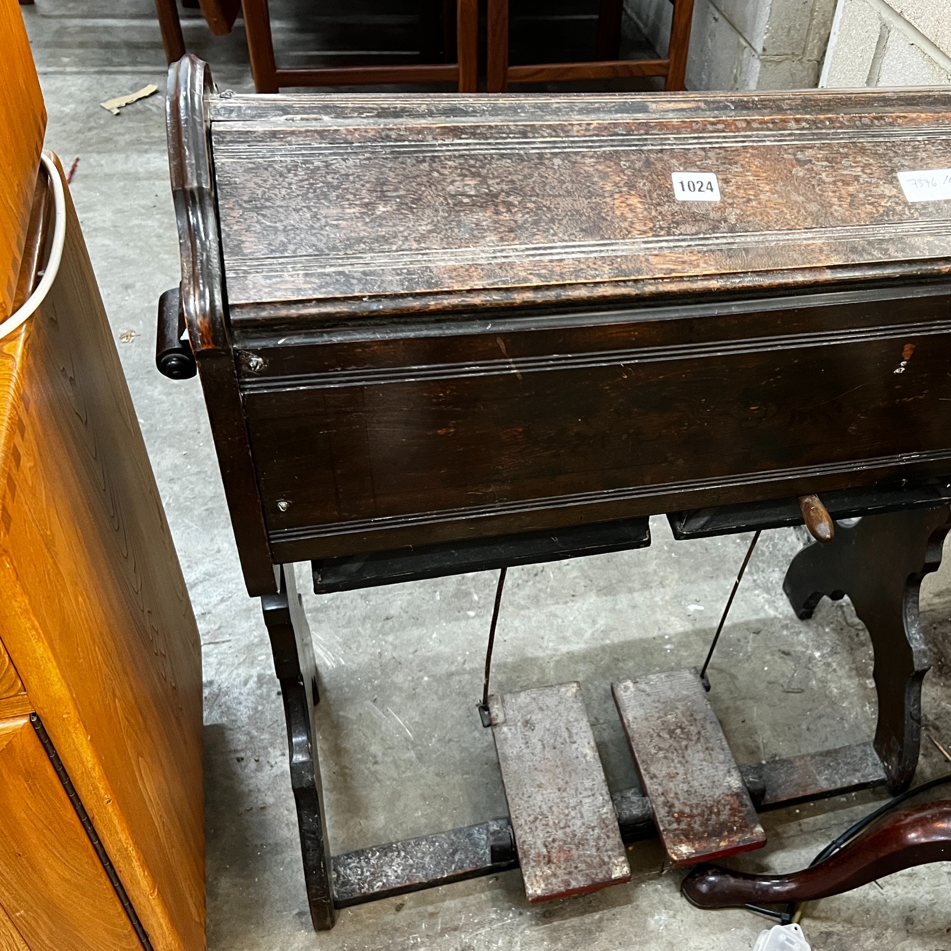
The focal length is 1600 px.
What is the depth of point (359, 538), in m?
1.374
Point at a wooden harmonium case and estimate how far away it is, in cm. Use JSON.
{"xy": [633, 300], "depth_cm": 129.8}
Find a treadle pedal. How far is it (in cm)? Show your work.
Position in the image: (557, 794)
Endpoints: (531, 690), (582, 893)
Size in pixels = √((582 − 531)² + (893 − 690)²) = 209 px
True size ≈ 22.7 cm
Depth = focal length × true size ÷ size in pixels = 1600 × 22.7 ÷ 209 = 173.8 cm
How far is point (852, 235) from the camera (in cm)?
135.0
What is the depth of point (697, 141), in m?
1.369
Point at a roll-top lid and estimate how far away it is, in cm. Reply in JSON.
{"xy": [644, 193], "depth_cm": 132.8}
